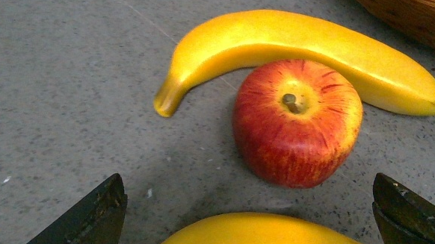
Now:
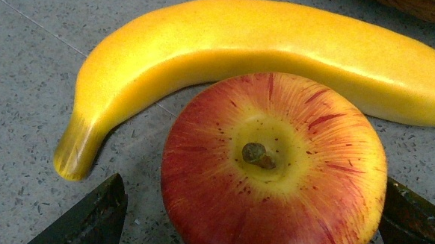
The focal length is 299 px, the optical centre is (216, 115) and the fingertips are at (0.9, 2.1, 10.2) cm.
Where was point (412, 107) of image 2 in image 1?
[395, 98]
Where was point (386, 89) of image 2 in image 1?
[378, 83]
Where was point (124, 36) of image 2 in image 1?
[208, 28]
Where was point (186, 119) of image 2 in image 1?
[252, 77]
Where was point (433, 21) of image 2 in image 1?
[427, 44]
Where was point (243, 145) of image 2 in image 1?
[283, 94]
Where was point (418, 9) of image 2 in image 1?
[417, 34]
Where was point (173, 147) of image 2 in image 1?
[244, 91]
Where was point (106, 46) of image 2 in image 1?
[195, 33]
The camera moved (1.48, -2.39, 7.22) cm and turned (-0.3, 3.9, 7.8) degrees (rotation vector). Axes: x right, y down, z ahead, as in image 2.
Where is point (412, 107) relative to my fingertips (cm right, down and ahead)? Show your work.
Match in image 1: (395, 98)
Lens distortion: small
Corrected for the turn = (395, 98) rotated by (0.3, -3.9, -7.8) degrees = (365, 75)
Shift in x = 365 - 412 = -47 px
Pixels from centre = 365 - 216 = 149 px
Depth = (focal length · move right - pixels from centre · move ahead) / shift = (299 · 1.48 - 149 · 7.22) / (-47) = (442.52 - 1075.78) / (-47) = -633.26 / (-47) = 13.5 cm
Right of the camera = (x - centre x) · depth / focal length = (412 - 216) · 13.5 / 299 = 8.8 cm
Down from the camera = (y - centre y) · depth / focal length = (107 - 115) · 13.5 / 299 = -0.4 cm
Offset = (right, down, depth) - fingertips = (8.8, -0.4, 13.5) - (0.9, 2.1, 10.2) = (7.9, -2.5, 3.3) cm
Would closing now pinch that exact spot? no
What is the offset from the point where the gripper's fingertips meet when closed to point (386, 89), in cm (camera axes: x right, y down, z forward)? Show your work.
Match in image 1: (378, 83)
Lens distortion: small
Corrected for the turn = (378, 83) rotated by (0.3, -3.9, -7.8) degrees = (347, 63)
Shift in x = 347 - 386 = -39 px
Pixels from centre = 347 - 216 = 131 px
Depth = (focal length · move right - pixels from centre · move ahead) / shift = (299 · 1.48 - 131 · 7.22) / (-39) = (442.52 - 945.82) / (-39) = -503.3 / (-39) = 12.9 cm
Right of the camera = (x - centre x) · depth / focal length = (386 - 216) · 12.9 / 299 = 7.3 cm
Down from the camera = (y - centre y) · depth / focal length = (89 - 115) · 12.9 / 299 = -1.1 cm
Offset = (right, down, depth) - fingertips = (7.3, -1.1, 12.9) - (0.9, 2.1, 10.2) = (6.4, -3.2, 2.7) cm
Would closing now pinch that exact spot? no
